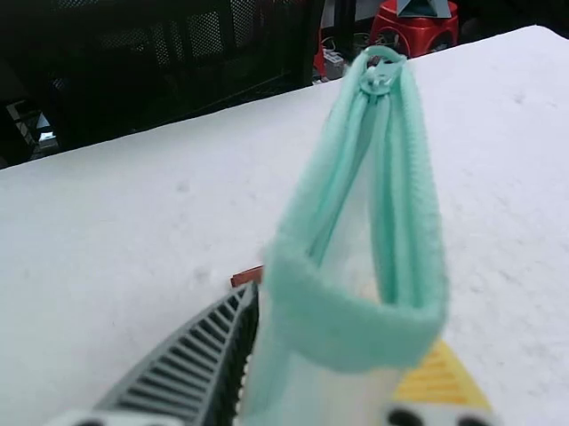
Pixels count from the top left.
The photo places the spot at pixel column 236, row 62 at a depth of 62 cm.
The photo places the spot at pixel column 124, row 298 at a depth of 31 cm.
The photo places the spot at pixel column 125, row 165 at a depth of 42 cm.
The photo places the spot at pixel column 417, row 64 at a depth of 55 cm.
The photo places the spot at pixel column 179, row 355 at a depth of 10 cm.
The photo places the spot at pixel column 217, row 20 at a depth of 55 cm.
